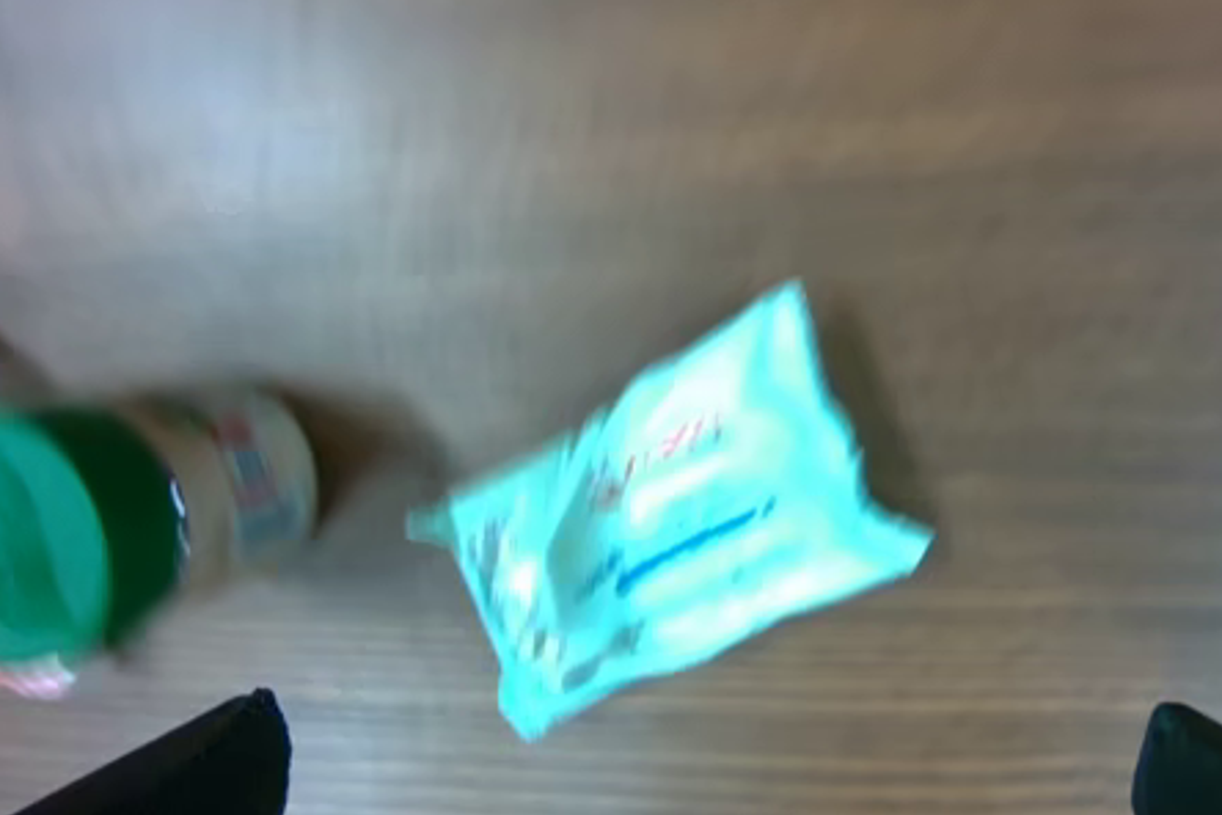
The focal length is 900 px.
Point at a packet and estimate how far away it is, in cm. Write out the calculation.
Location: (683, 524)
Endpoints: (481, 619), (850, 426)
Apparent size = √((850 - 481)² + (619 - 426)²) = 416 px
True size ≈ 11.3 cm
Depth = focal length · true size / apparent size = 900 · 11.3 / 416 = 24.4 cm
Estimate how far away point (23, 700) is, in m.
0.319
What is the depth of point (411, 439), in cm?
27.6
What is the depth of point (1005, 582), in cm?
24.9
